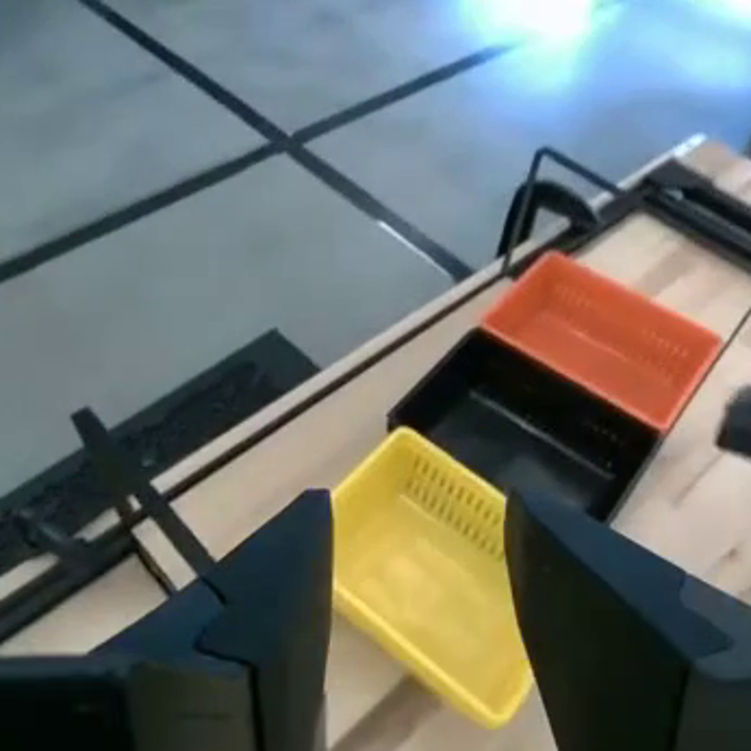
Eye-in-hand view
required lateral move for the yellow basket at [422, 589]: Right
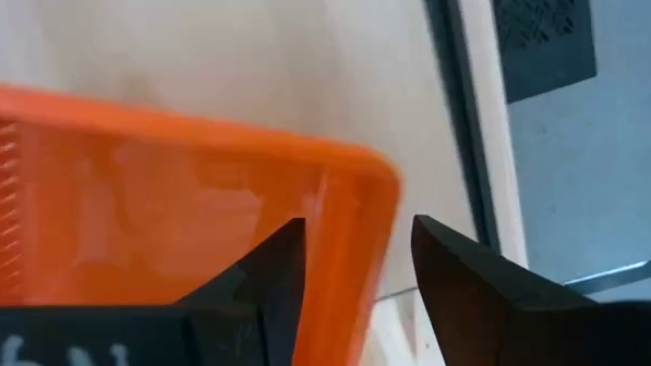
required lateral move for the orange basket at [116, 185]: Left
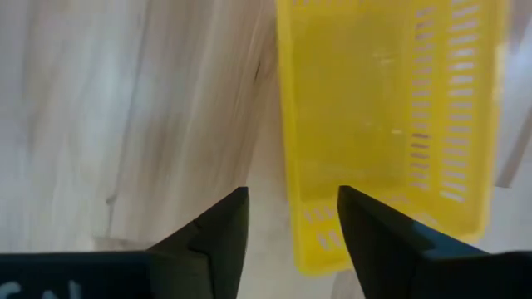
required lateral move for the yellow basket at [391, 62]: Right
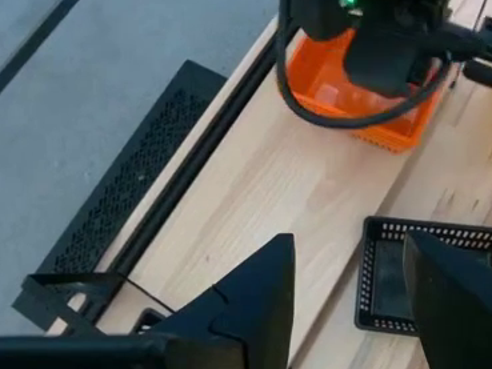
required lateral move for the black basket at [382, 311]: Right
